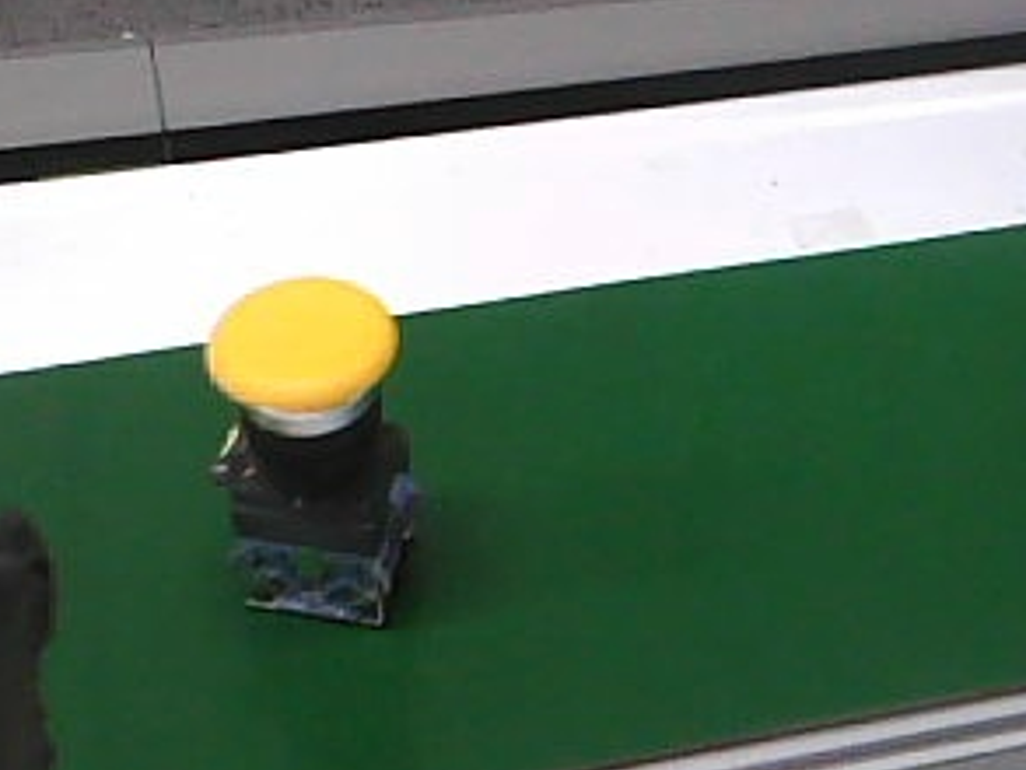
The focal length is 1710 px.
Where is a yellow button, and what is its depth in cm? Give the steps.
Position in the image: (306, 348)
Opposite edges: (208, 346), (397, 346)
Apparent span = 397 - 208 = 189 px
True span ≈ 3.7 cm
Distance = focal length · true span / apparent span = 1710 · 3.7 / 189 = 33.5 cm
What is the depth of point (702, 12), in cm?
64.7
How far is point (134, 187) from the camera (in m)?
0.615
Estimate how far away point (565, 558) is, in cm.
39.9
